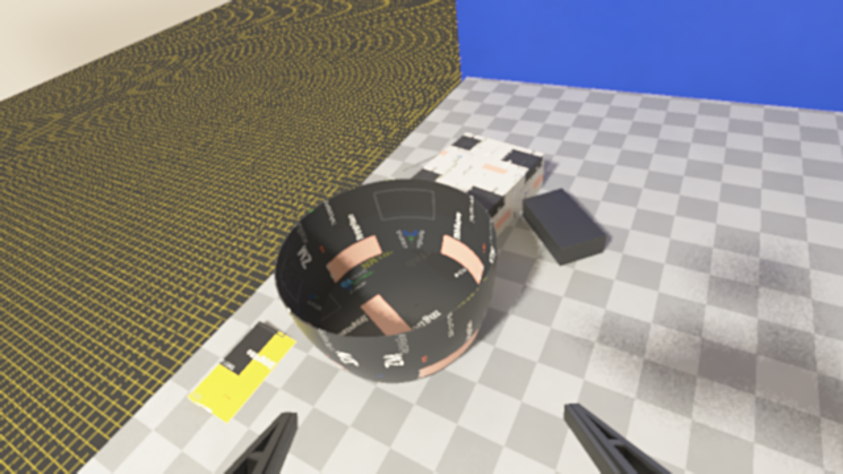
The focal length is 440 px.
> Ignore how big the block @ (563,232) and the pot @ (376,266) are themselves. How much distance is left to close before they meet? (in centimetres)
8.7
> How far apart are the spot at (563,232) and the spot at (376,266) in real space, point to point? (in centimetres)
22.1
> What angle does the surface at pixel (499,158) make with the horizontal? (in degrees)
0
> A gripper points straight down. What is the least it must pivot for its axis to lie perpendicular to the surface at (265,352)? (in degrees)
9
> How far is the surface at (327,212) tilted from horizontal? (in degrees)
87
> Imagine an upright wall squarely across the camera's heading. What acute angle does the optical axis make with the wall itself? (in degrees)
48
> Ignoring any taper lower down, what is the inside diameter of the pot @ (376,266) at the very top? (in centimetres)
20.8
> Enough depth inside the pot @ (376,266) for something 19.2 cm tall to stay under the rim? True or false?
False.
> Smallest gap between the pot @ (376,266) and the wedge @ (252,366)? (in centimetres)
2.9
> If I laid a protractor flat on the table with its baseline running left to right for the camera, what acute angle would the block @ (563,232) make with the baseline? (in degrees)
74
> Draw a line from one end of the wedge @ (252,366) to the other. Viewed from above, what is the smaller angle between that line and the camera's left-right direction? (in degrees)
60
